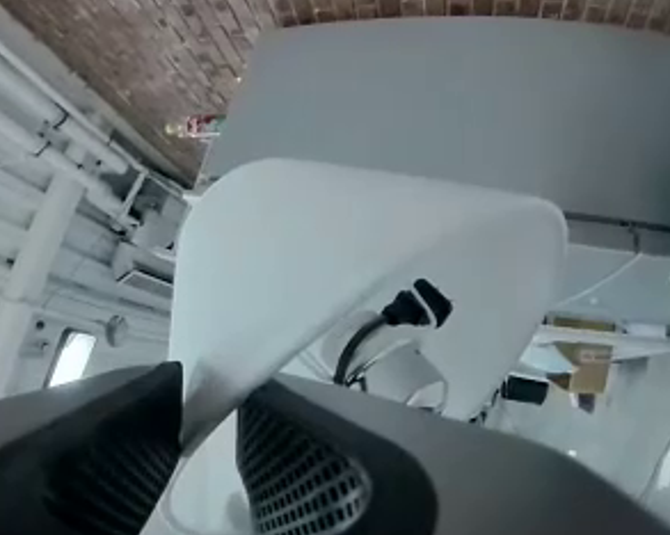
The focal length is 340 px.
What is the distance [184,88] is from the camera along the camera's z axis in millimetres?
1205

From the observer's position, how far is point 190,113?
1.388 m

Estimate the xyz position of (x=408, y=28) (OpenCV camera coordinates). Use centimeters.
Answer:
(20.8, -54.3, 73.0)

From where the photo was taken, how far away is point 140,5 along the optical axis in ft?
2.542

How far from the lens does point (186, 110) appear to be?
4.523ft

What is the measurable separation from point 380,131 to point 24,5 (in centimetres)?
140.3

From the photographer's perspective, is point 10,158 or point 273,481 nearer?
point 273,481

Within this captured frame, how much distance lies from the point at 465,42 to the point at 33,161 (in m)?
2.031

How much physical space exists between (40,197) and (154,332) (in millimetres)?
1689

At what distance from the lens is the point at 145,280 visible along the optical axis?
2.097 m

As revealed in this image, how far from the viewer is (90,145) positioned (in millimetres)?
1292

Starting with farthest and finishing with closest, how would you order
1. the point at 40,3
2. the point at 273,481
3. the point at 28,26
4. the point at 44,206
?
the point at 44,206, the point at 28,26, the point at 40,3, the point at 273,481

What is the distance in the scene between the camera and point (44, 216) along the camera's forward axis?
140.7 centimetres

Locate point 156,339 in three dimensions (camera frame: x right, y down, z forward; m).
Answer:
(-1.548, 0.709, 2.857)

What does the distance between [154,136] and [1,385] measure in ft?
5.421

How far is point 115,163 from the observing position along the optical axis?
148.0cm

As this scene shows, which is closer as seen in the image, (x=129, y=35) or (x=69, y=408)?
(x=69, y=408)
